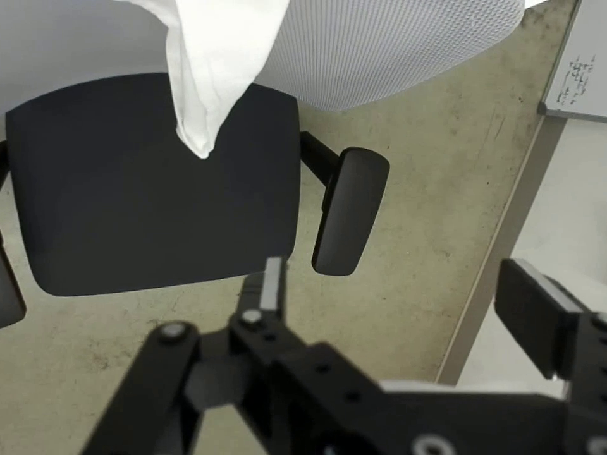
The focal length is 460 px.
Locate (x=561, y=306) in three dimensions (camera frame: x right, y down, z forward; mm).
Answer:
(73, 22, 131)

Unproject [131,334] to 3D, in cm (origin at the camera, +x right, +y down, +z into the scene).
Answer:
(-51.0, 31.9, 138.0)

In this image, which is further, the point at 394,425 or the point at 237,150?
the point at 237,150

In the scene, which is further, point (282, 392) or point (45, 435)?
point (45, 435)

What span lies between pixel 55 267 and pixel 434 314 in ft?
4.345

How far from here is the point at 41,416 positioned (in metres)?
1.381

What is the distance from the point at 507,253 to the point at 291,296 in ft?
2.671

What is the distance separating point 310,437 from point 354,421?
0.028m

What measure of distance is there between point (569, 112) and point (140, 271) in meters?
1.442

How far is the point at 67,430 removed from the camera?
1423 millimetres

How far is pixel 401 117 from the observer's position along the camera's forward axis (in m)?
1.444

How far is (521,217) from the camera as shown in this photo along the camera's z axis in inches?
65.59

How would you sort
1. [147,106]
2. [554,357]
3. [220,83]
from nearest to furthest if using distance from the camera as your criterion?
[554,357] → [220,83] → [147,106]

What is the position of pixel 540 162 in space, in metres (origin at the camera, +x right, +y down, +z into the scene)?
(0.834, -0.229, 1.632)

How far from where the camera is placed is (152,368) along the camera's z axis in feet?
0.322

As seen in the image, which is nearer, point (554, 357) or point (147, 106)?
point (554, 357)

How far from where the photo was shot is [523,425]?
0.287ft

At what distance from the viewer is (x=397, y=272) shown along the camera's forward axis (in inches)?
64.02

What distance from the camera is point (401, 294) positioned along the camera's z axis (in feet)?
5.438

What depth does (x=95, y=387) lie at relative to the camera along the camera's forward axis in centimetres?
140.4

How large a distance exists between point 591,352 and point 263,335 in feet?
0.241

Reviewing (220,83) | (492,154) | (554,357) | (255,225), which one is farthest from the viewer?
(492,154)

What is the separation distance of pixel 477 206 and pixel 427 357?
0.608 meters
